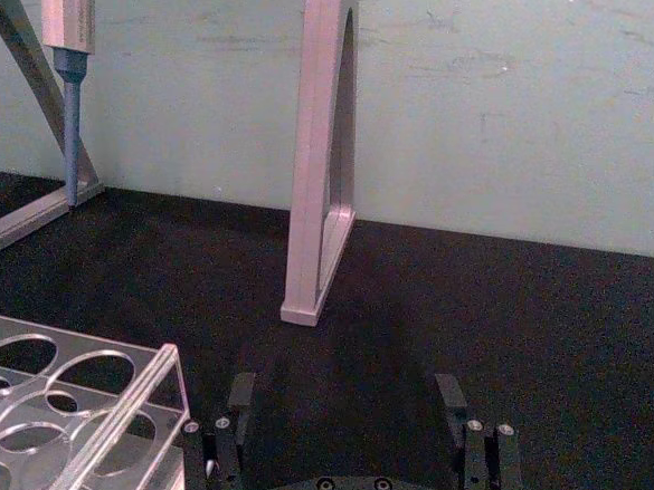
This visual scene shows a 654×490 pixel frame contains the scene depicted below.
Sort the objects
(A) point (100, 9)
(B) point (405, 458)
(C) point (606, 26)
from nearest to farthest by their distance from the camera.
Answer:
(B) point (405, 458) < (C) point (606, 26) < (A) point (100, 9)

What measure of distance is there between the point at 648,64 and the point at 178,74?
15.93 inches

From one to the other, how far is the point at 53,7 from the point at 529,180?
1.259ft

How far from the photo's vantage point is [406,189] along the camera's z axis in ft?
1.42

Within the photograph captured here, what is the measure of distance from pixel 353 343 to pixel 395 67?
24.1 cm

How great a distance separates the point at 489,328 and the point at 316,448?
15.4cm

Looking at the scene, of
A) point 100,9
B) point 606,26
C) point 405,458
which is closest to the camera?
point 405,458

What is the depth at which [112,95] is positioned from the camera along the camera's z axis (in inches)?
17.69

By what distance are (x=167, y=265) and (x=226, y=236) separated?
0.07 metres

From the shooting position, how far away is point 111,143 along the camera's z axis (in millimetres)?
476

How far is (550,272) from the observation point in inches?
14.80

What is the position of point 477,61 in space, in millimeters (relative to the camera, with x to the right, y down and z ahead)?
(126, -153, 367)

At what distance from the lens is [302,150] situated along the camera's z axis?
27.0 cm

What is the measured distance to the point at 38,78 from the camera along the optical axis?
38.7 cm

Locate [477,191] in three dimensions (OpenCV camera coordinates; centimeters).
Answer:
(14.3, -5.1, 41.8)

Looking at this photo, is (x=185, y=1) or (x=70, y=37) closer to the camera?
(x=70, y=37)

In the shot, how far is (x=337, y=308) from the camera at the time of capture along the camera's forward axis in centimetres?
32.0

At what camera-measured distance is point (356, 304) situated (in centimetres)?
32.5

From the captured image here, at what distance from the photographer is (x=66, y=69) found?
268mm

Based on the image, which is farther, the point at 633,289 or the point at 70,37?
the point at 633,289

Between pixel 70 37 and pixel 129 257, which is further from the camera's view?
pixel 129 257

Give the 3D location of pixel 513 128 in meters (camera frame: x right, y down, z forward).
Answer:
(0.164, -0.102, 0.385)

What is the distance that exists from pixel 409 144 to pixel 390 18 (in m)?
0.11
